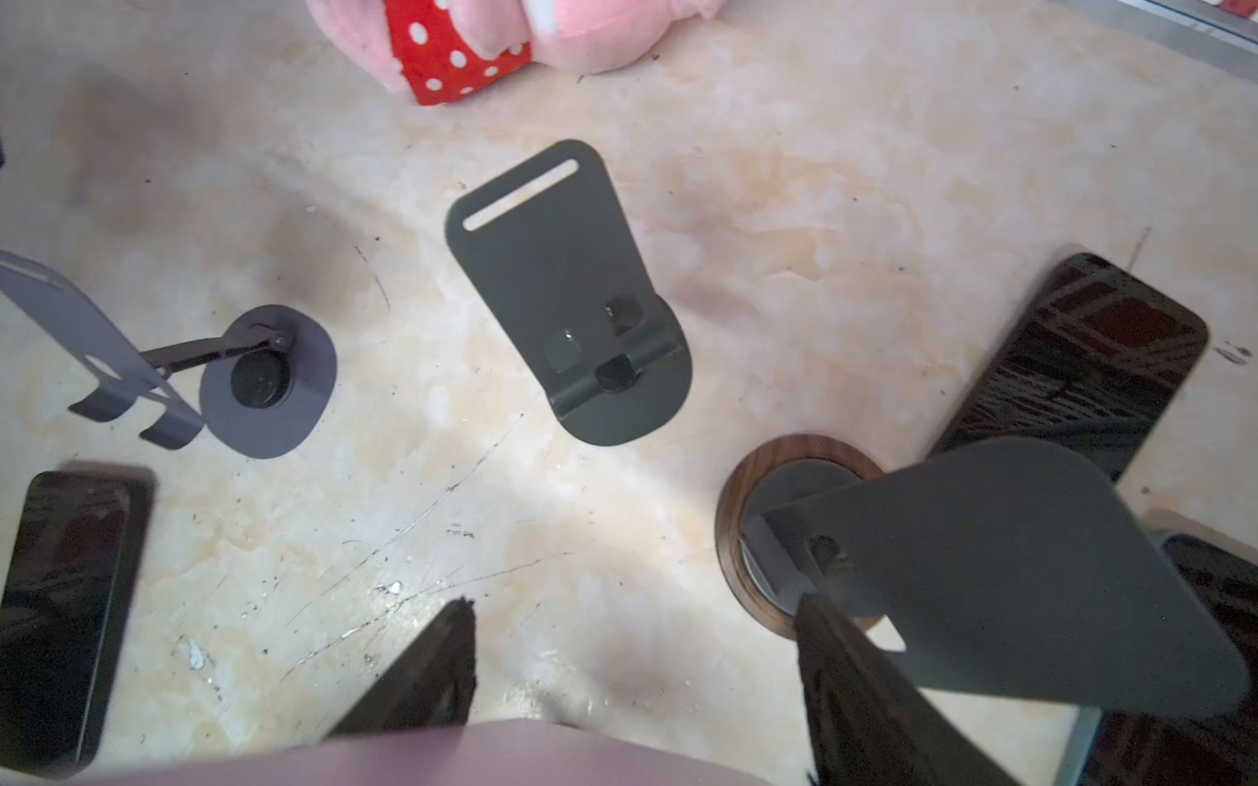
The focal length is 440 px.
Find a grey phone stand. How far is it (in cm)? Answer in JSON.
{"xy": [544, 249], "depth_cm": 15.5}
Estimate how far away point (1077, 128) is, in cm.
24.2
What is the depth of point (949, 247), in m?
0.24
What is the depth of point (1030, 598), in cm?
11.0
